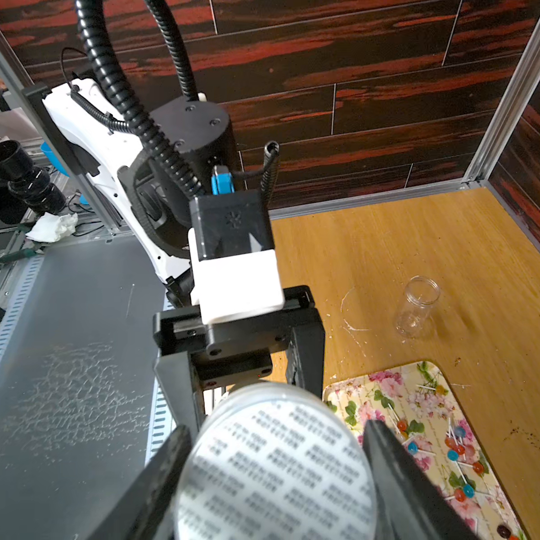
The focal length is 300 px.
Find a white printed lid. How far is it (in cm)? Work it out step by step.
Position in the image: (275, 477)
Edges: (186, 461), (366, 461)
Size in the image = 366 - 186 = 180 px
Actual size ~ 4.6 cm
Depth = focal length * actual size / size in the image = 300 * 4.6 / 180 = 7.7 cm
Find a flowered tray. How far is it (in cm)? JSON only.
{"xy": [404, 396], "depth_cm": 51.8}
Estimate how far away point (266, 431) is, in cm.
7.9
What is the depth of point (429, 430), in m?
0.48
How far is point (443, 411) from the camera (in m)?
0.50
